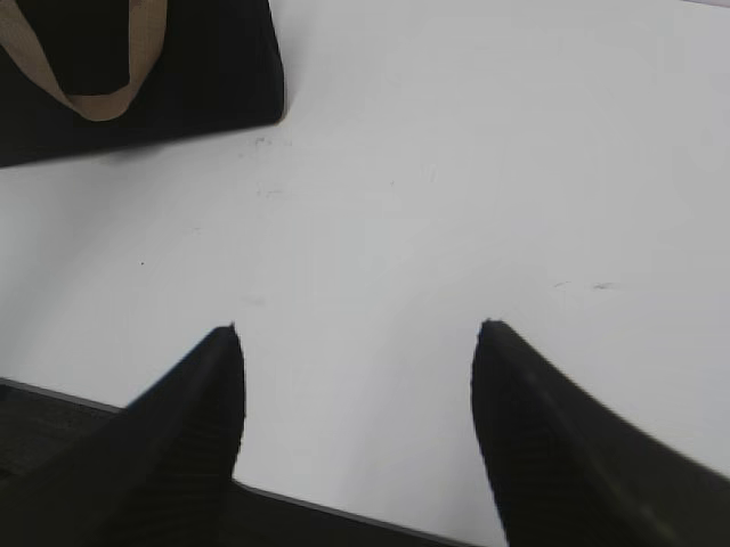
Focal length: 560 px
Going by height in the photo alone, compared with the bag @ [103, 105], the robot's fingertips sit lower.
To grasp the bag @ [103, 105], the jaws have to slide left.
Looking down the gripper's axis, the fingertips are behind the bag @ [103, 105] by 33.0 cm.
